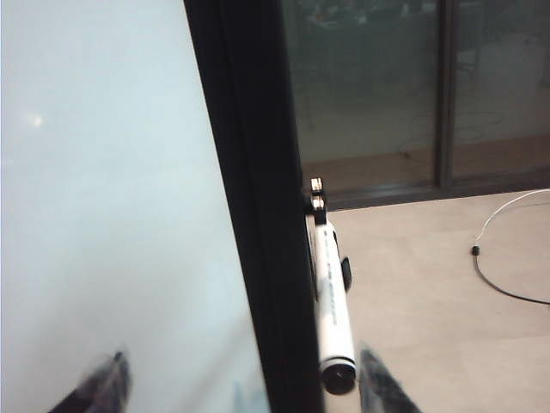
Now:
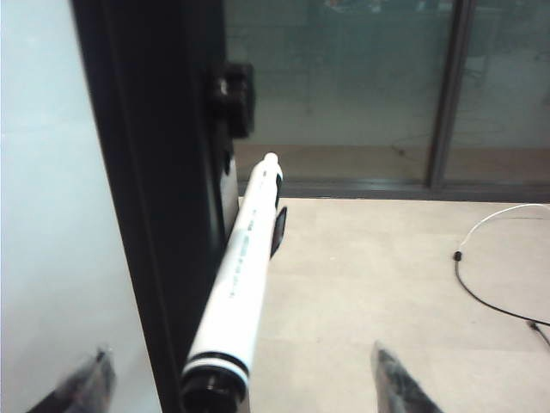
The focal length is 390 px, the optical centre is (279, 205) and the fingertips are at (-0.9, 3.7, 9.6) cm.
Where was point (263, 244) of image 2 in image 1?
[340, 286]
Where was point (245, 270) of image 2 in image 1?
[337, 306]
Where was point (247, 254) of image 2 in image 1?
[334, 295]
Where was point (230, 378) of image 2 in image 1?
[347, 368]
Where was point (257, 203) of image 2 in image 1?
[328, 258]
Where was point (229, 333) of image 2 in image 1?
[340, 345]
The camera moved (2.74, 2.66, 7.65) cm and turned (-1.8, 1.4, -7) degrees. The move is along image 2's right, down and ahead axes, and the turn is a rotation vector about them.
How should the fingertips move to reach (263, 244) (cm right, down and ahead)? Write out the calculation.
In image 1: (340, 286)
Lens distortion: small
With the camera's turn undone = (340, 286) rotated by (1.8, -1.4, 7) degrees = (320, 279)
Parallax in x = 320 - 263 = 57 px
Pixels from centre = 320 - 279 = 41 px
Depth = (focal length * move right - pixels from centre * move ahead) / parallax = (390 * 2.74 - 41 * 7.65) / 57 = (1068.6 - 313.65) / 57 = 754.95 / 57 = 13.2 cm
Right of the camera = (x - centre x) * depth / focal length = (263 - 279) * 13.2 / 390 = -0.5 cm
Down from the camera = (y - centre y) * depth / focal length = (244 - 205) * 13.2 / 390 = 1.3 cm
From the fingertips = (right, down, depth) - fingertips = (-0.5, 1.3, 13.2) - (-0.9, 3.7, 9.6) = (0.4, -2.4, 3.6) cm
Between the fingers? no
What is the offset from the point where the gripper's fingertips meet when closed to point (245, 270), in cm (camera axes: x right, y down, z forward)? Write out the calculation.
In image 1: (337, 306)
Lens distortion: small
With the camera's turn undone = (337, 306) rotated by (1.8, -1.4, 7) degrees = (315, 298)
Parallax in x = 315 - 245 = 70 px
Pixels from centre = 315 - 279 = 36 px
Depth = (focal length * move right - pixels from centre * move ahead) / parallax = (390 * 2.74 - 36 * 7.65) / 70 = (1068.6 - 275.4) / 70 = 793.2 / 70 = 11.3 cm
Right of the camera = (x - centre x) * depth / focal length = (245 - 279) * 11.3 / 390 = -1.0 cm
Down from the camera = (y - centre y) * depth / focal length = (270 - 205) * 11.3 / 390 = 1.9 cm
From the fingertips = (right, down, depth) - fingertips = (-1.0, 1.9, 11.3) - (-0.9, 3.7, 9.6) = (-0.1, -1.8, 1.7) cm
Between the fingers? no
